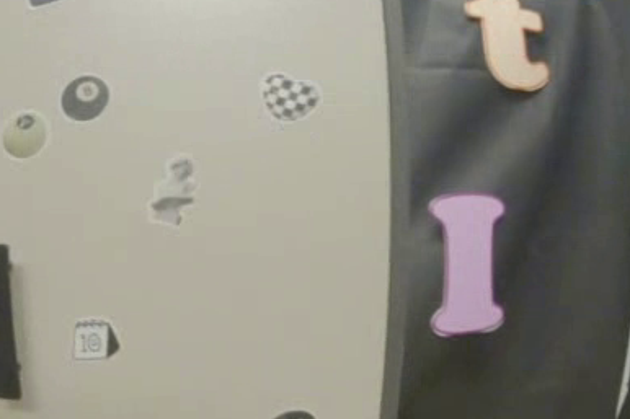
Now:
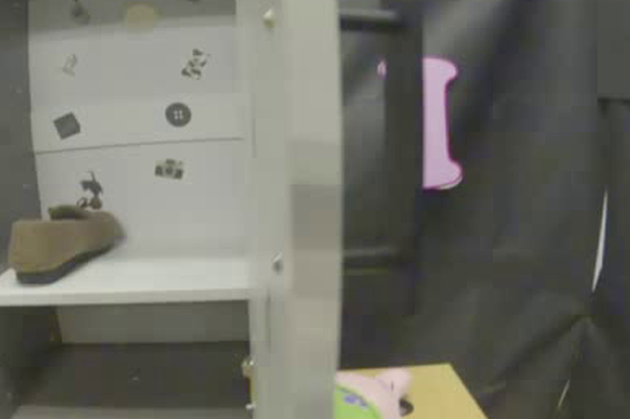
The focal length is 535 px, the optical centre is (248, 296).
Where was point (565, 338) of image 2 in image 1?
out of view
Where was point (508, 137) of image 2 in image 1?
[545, 274]
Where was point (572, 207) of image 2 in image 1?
[601, 337]
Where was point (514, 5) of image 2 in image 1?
[559, 133]
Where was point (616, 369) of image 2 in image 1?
out of view
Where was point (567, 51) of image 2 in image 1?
[603, 178]
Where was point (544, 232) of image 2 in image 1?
[574, 363]
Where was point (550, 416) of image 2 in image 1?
out of view
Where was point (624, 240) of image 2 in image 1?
out of view
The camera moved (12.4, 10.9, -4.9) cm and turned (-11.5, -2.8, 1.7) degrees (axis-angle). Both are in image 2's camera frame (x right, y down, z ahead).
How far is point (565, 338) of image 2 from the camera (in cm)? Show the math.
Same point in image 1: out of view, so can't triangulate
Depth by eye: about 115.3 cm
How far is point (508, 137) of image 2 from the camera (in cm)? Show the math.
Same point in image 1: (545, 274)
Lens distortion: too large to triangulate
Depth by eye: about 99.7 cm
